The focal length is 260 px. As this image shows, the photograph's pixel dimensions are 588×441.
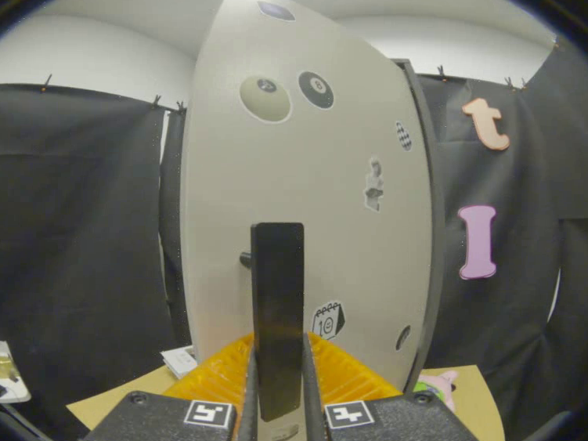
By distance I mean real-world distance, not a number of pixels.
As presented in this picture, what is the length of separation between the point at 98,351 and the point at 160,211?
84.6cm

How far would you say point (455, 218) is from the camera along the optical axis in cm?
83.7

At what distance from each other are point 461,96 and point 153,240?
162.8 cm

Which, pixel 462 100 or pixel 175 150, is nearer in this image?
pixel 462 100

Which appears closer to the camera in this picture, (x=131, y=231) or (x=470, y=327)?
(x=470, y=327)

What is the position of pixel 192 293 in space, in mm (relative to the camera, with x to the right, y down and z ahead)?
(-60, 48, 136)

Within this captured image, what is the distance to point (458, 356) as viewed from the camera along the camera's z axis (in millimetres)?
782

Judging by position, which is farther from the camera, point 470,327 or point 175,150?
point 175,150

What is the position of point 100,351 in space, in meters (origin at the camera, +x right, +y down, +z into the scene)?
(-0.866, 0.650, 0.754)

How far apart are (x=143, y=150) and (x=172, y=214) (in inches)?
15.68

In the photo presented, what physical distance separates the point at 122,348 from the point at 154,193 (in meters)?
0.877

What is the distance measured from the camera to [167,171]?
114.4 centimetres

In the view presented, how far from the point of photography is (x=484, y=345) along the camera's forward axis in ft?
2.433

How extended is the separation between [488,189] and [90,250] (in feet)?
5.359

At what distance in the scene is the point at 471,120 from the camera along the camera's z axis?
0.816 meters

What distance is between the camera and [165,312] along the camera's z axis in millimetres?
1096

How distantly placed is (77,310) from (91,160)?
2.436 feet

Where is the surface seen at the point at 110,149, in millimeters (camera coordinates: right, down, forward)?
(-812, -396, 902)

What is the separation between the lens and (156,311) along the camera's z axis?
1.052 meters

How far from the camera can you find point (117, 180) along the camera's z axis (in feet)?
3.085

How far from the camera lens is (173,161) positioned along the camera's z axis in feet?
3.737
